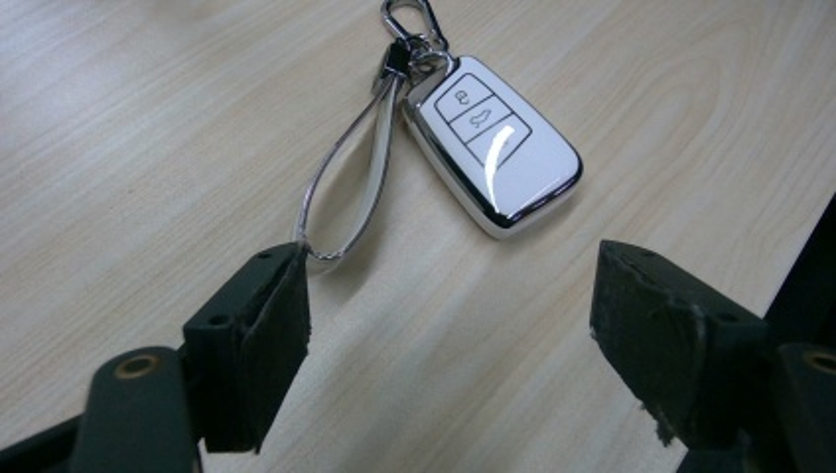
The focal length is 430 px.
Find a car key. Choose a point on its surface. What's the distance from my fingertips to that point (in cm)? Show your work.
Where the fingertips would meet: pixel (454, 265), depth ≈ 11.4 cm
Car key: pixel (505, 162), depth ≈ 13.8 cm
Forward = object depth − fingertip depth = 13.8 − 11.4 = 2.4 cm
Right of the fingertips ≈ 1.9 cm
Down from the fingertips ≈ -3.1 cm
Total distance = √(forward² + right² + down²) = √(2.4² + 1.9² + (-3.1)²) = 4.4 cm
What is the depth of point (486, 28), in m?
0.19
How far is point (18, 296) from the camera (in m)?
0.13
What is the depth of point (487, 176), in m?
0.14
